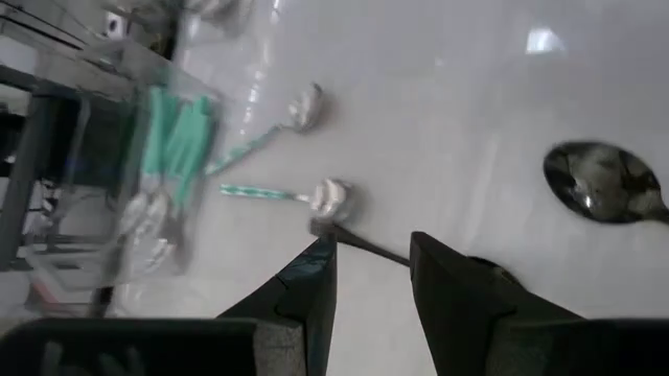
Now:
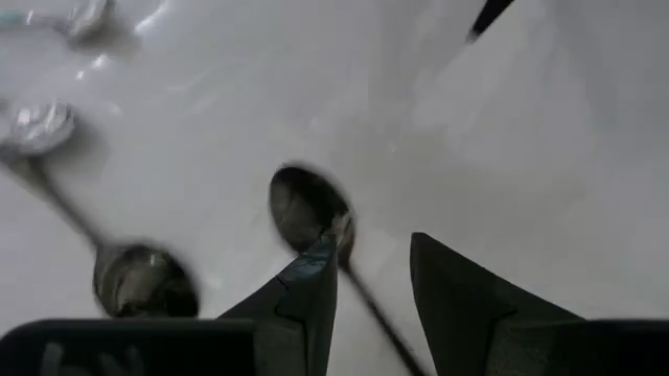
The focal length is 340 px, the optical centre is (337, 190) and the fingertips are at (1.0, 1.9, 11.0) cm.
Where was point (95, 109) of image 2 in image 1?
[349, 171]
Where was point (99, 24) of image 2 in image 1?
[318, 109]
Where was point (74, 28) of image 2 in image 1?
[303, 121]
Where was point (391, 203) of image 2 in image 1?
out of view
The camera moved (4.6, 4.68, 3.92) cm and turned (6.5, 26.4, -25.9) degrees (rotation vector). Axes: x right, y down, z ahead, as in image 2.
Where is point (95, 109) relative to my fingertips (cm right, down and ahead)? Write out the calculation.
Match in image 1: (349, 171)
Lens distortion: small
Corrected for the turn = (349, 171) rotated by (-6.5, -26.4, 25.9) degrees = (188, 179)
Parallax in x = 188 − 95 = 93 px
Pixels from centre = 188 − 337 = -149 px
Depth = (focal length × move right − pixels from centre × move ahead) / parallax = (340 × 4.6 − (-149) × 3.92) / 93 = (1564 − (-584.08)) / 93 = 2148.08 / 93 = 23.1 cm
Right of the camera ≈ -16.7 cm
Down from the camera ≈ -5.6 cm
Offset = (right, down, depth) − fingertips = (-16.7, -5.6, 23.1) − (1.0, 1.9, 11.0) = (-17.7, -7.5, 12.1) cm
Between the fingers? no
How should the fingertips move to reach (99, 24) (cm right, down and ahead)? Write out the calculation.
Match in image 1: (318, 109)
Lens distortion: small
Corrected for the turn = (318, 109) rotated by (-6.5, -26.4, 25.9) degrees = (187, 104)
Parallax in x = 187 − 99 = 88 px
Pixels from centre = 187 − 337 = -150 px
Depth = (focal length × move right − pixels from centre × move ahead) / parallax = (340 × 4.6 − (-150) × 3.92) / 88 = (1564 − (-588)) / 88 = 2152 / 88 = 24.5 cm
Right of the camera ≈ -17.4 cm
Down from the camera ≈ -12.1 cm
Offset = (right, down, depth) − fingertips = (-17.4, -12.1, 24.5) − (1.0, 1.9, 11.0) = (-18.4, -14.0, 13.5) cm
Between the fingers? no
